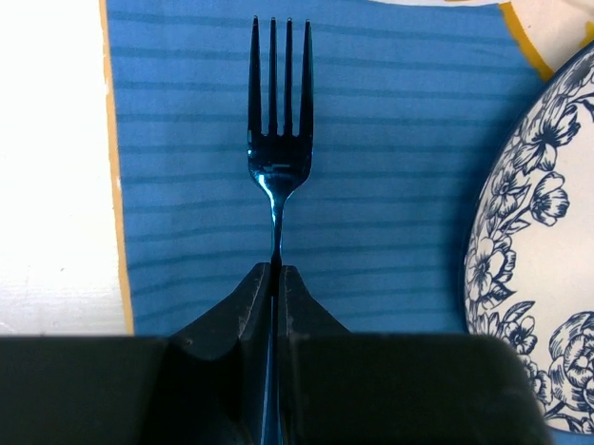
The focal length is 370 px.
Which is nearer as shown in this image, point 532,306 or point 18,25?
point 18,25

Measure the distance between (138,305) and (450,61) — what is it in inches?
6.67

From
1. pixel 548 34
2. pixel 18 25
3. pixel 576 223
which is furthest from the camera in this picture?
pixel 576 223

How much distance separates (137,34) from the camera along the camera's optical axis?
0.440 feet

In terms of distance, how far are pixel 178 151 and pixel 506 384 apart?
0.455 ft

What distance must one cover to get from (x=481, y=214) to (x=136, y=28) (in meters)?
0.154

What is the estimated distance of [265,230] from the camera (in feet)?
0.530

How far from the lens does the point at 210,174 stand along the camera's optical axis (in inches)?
5.96

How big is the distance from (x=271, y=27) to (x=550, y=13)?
124 millimetres

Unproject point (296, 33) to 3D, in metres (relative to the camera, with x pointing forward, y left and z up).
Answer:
(0.145, 0.000, 0.073)

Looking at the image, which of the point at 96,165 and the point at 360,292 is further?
the point at 360,292

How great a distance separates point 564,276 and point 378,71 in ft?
0.468

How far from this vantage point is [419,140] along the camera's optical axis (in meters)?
0.165

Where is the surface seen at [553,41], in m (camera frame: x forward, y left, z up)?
(0.165, -0.113, 0.080)

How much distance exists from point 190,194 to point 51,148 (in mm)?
55

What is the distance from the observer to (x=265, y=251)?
6.45 inches

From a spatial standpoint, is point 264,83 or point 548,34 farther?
point 548,34

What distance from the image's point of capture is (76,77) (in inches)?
5.43

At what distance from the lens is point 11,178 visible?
14.2 cm

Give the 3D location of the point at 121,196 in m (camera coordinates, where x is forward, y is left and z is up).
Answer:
(0.147, 0.070, 0.010)

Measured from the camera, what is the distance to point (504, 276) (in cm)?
18.3

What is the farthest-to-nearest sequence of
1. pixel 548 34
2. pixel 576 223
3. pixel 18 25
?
pixel 576 223
pixel 548 34
pixel 18 25

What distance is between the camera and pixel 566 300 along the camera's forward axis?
0.639 ft
